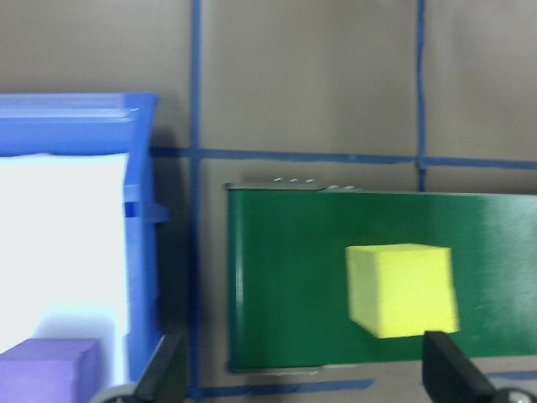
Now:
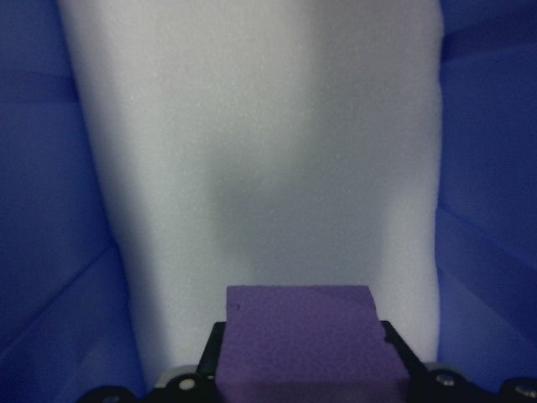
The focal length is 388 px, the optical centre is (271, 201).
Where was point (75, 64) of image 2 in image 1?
out of view
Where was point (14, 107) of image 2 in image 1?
out of view
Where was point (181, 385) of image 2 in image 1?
on the gripper
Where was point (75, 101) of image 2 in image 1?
out of view
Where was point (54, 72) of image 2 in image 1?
out of view
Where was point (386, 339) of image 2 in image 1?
on the gripper
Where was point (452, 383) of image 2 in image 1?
on the gripper
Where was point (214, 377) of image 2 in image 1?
on the gripper
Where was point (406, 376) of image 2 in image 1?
on the gripper
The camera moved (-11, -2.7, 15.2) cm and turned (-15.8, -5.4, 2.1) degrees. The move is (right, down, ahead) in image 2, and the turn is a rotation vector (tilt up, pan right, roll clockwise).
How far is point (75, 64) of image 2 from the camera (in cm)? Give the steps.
Match in image 1: out of view, so can't triangulate
Depth: about 17.7 cm
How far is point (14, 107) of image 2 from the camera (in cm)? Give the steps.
Match in image 1: out of view, so can't triangulate
Depth: about 13.8 cm
